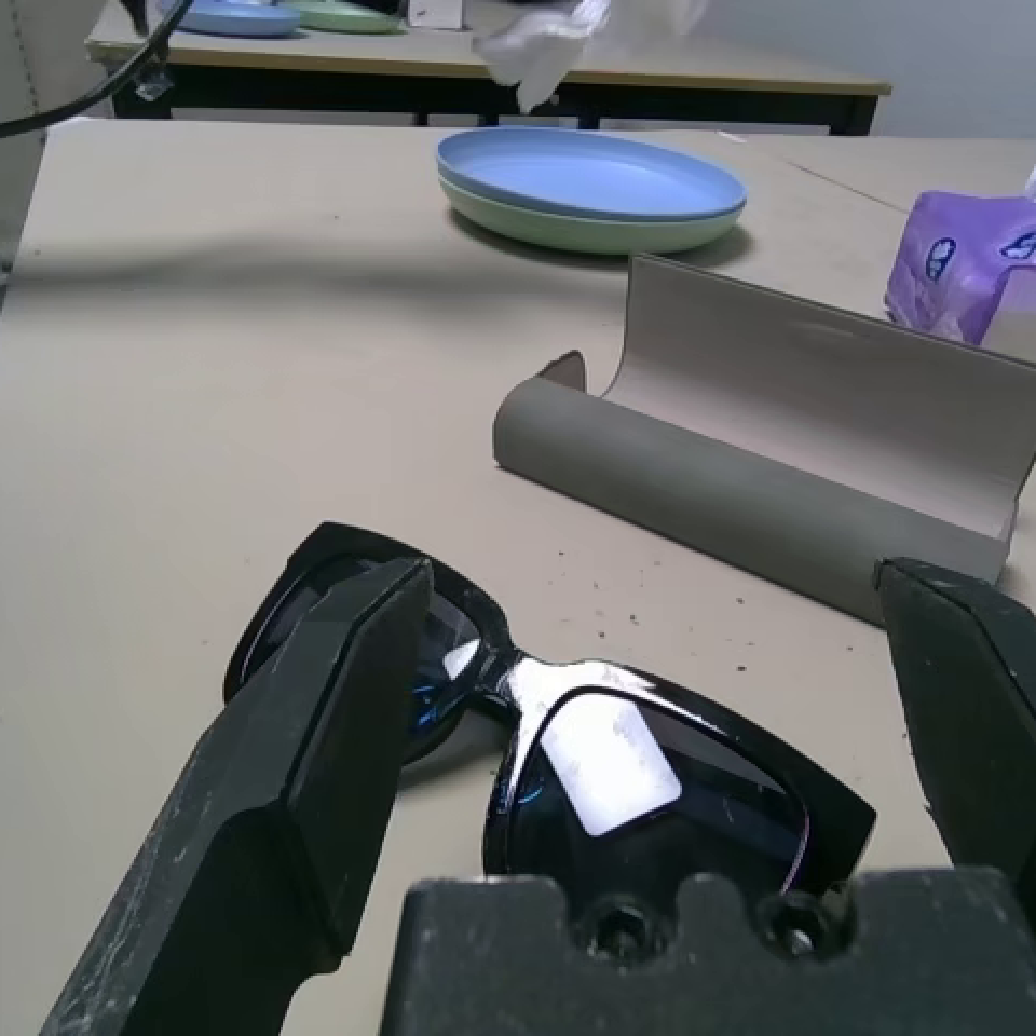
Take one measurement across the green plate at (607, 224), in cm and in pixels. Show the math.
Actual size ≈ 15.0 cm
Edges: (455, 209), (719, 236)
Apparent size = √((719 - 455)² + (236 - 209)²) = 265 px
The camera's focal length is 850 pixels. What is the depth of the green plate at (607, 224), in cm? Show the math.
Depth = focal length · actual size / apparent size = 850 · 15.0 / 265 = 48.1 cm
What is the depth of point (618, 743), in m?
0.160
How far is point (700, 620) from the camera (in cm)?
22.3
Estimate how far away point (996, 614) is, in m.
0.099
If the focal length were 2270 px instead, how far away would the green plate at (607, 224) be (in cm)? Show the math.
Depth = focal length · actual size / apparent size = 2270 · 15.0 / 265 = 128.5 cm
